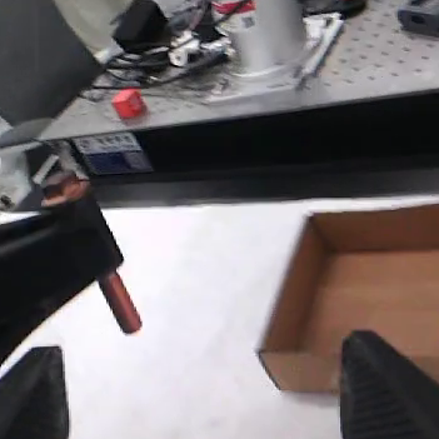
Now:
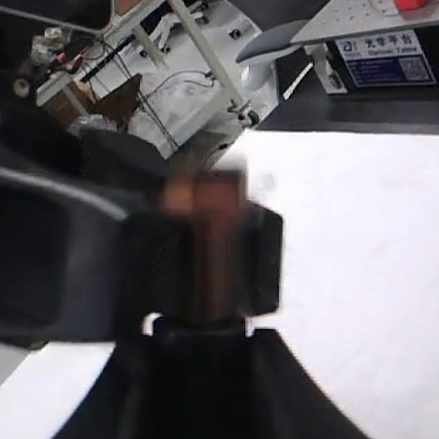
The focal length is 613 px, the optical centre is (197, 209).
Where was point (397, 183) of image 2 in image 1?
[129, 247]
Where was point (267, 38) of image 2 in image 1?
[15, 132]
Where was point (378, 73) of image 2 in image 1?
[110, 163]
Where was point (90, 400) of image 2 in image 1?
on the gripper
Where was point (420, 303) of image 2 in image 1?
[148, 330]
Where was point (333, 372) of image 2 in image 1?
[89, 391]
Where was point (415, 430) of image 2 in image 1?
[147, 416]
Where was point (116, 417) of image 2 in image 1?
on the gripper
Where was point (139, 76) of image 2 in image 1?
out of view
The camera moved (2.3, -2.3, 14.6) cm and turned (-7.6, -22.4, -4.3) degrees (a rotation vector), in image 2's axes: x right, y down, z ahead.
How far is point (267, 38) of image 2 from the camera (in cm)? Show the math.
Match in image 1: (15, 132)
Lens distortion: small
Corrected for the turn = (15, 132) rotated by (7.6, 22.4, 4.3) degrees = (268, 46)
Disparity in y = 46 - 38 = 8 px, too small to triangulate
Depth by eye ≈ 117.5 cm
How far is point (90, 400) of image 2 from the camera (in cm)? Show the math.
Match in image 1: it moves with the camera, so can't triangulate
Depth by eye ≈ 9.7 cm
